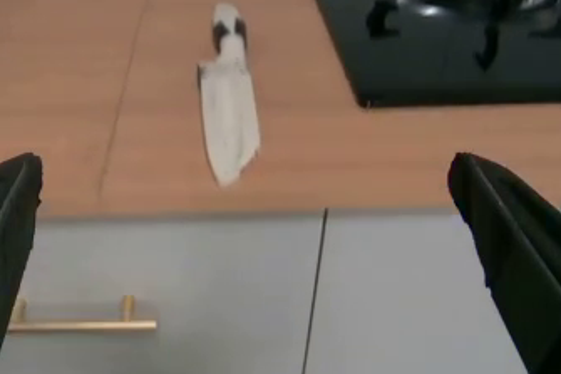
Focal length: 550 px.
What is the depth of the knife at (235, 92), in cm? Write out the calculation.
True size ≈ 4.1 cm
Endpoints: (201, 97), (254, 90)
Size in the image = sqrt((254 - 201)^2 + (97 - 90)^2) = 53 px
Depth = focal length * true size / size in the image = 550 * 4.1 / 53 = 42.5 cm
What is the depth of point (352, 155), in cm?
39.4
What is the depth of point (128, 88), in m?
0.458
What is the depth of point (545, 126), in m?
0.417
